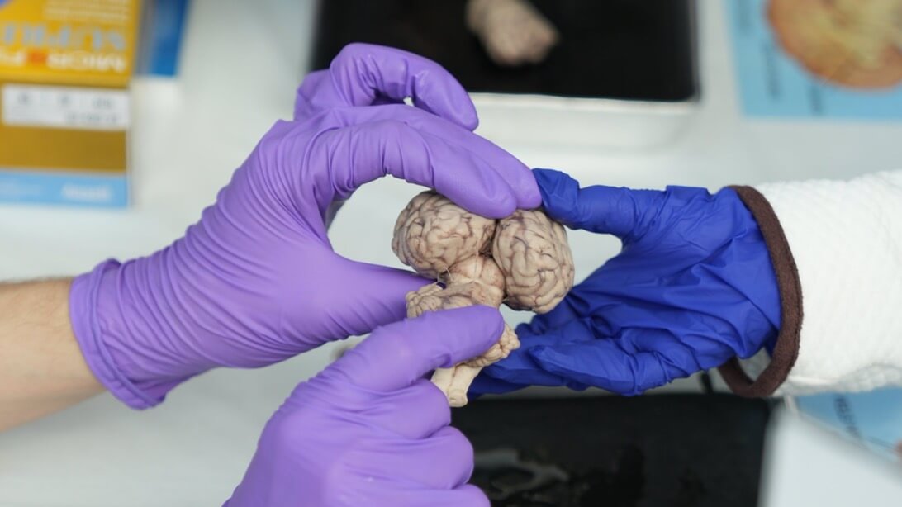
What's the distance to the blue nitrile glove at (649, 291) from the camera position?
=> ~53.4cm
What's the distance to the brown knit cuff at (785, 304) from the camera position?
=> ~50.6cm
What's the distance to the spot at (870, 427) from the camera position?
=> ~59.0cm
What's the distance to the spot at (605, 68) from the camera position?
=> ~68.9cm
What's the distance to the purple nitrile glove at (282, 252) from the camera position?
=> ~52.3cm
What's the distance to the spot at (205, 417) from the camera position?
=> ~61.2cm
